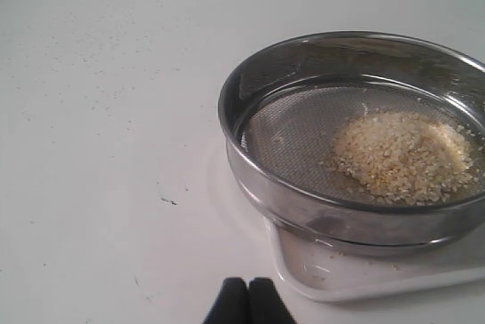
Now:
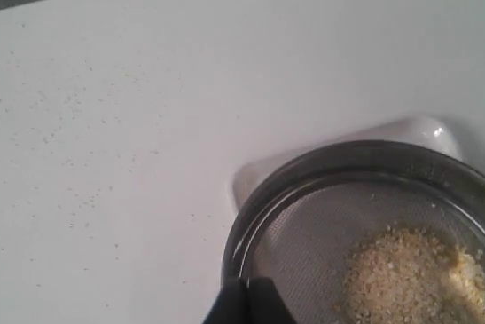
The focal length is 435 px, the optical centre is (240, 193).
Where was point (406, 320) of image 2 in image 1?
[386, 153]
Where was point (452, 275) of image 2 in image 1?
[432, 127]
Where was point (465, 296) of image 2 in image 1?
[443, 143]
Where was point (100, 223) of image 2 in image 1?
[115, 104]
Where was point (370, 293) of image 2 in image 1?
[354, 140]
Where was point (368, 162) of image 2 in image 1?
[361, 57]
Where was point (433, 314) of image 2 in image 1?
[411, 147]
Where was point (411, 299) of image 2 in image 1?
[392, 136]
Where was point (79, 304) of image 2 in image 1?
[82, 151]
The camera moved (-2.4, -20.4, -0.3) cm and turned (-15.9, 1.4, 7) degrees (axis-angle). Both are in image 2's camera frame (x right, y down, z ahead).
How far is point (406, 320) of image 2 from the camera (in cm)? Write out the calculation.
Match in image 1: (386, 153)
Lens distortion: small
With the camera's turn undone = (386, 153) rotated by (15.9, -1.4, -7) degrees = (370, 7)
Parallax in y = 7 - 320 = -313 px
Pixels from centre = 7 - 193 = -186 px
Depth = (focal length · move down - pixels from centre · move ahead) / parallax = (435 · (-20.4) - (-186) · (-0.3)) / (-313) = (-8874 - 55.8) / (-313) = -8929.8 / (-313) = 28.5 cm
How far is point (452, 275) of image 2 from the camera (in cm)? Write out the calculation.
Match in image 1: (432, 127)
Lens distortion: small
With the camera's turn undone = (432, 127) rotated by (15.9, -1.4, -7) degrees = (419, -29)
Parallax in y = -29 - 275 = -304 px
Pixels from centre = -29 - 193 = -222 px
Depth = (focal length · move down - pixels from centre · move ahead) / parallax = (435 · (-20.4) - (-222) · (-0.3)) / (-304) = (-8874 - 66.6) / (-304) = -8940.6 / (-304) = 29.4 cm
